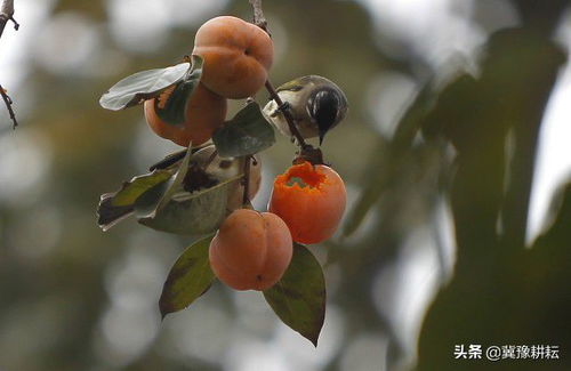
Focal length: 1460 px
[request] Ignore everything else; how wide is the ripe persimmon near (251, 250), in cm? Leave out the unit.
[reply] 5.2
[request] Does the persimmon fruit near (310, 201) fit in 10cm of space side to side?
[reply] yes
